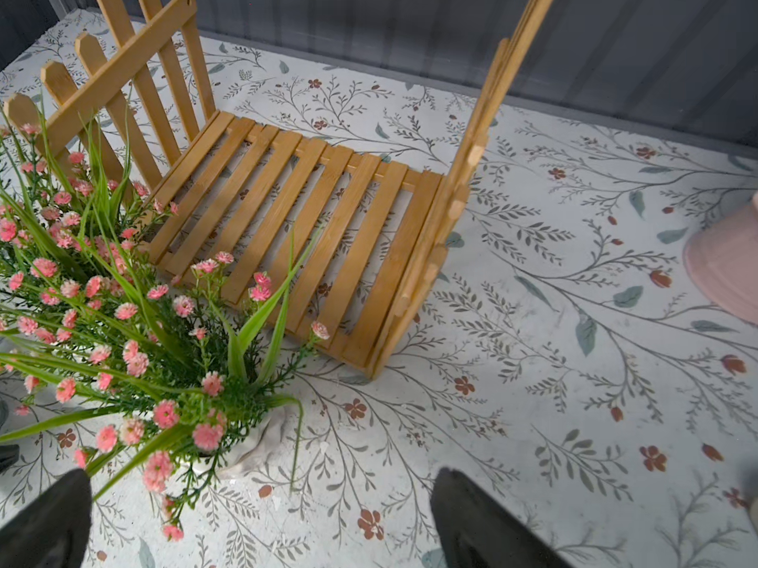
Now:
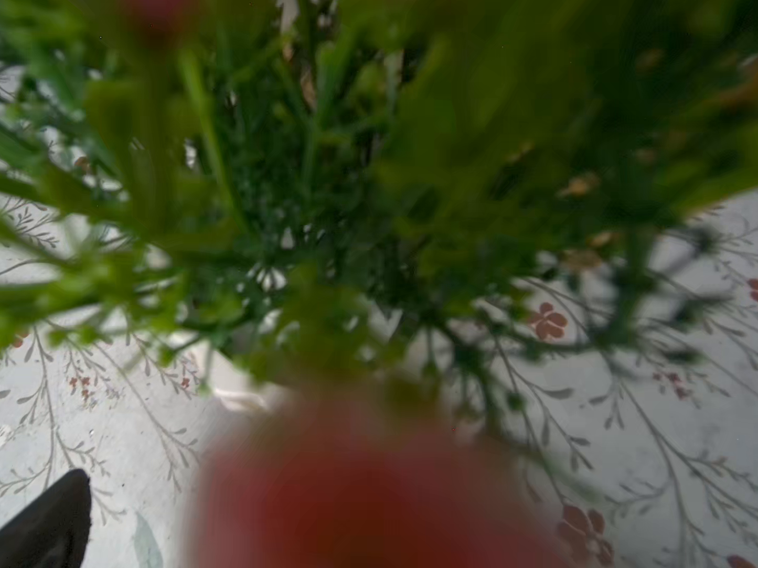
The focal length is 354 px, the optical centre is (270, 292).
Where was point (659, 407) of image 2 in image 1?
[412, 457]
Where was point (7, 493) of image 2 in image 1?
hidden
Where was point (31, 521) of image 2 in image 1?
on the gripper
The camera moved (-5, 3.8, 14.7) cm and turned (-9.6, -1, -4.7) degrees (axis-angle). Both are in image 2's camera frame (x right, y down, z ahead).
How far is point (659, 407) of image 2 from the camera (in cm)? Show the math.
Same point in image 1: (412, 457)
Lens distortion: small, but non-square pixels can throw off triangulation
Depth by eye ~ 14.3 cm
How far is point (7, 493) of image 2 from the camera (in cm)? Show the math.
Same point in image 1: hidden, so can't triangulate
Depth by eye ~ 15.4 cm
